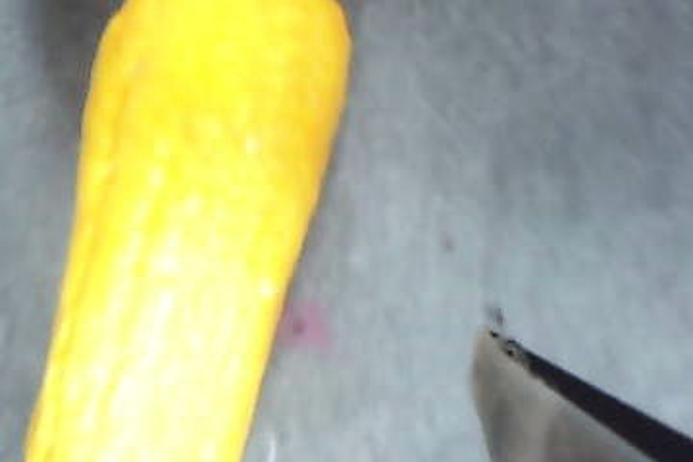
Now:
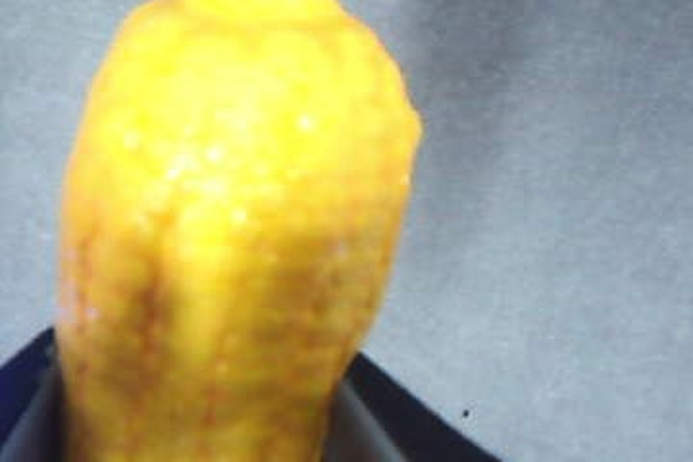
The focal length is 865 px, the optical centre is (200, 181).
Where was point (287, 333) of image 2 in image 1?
moved
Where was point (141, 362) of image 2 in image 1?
moved
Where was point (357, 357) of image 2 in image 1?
on the gripper
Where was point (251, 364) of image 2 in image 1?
moved
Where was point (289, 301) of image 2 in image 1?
moved
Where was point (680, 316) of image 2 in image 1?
out of view
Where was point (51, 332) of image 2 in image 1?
on the gripper
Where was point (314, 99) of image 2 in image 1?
moved
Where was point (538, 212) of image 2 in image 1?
out of view
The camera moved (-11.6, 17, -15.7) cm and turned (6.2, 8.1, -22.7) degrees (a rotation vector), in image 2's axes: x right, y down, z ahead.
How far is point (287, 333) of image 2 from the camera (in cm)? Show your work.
Same point in image 1: it moved, so can't triangulate
Estimated depth ≈ 10.0 cm
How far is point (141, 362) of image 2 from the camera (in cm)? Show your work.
Same point in image 1: it moved, so can't triangulate
Estimated depth ≈ 10.1 cm
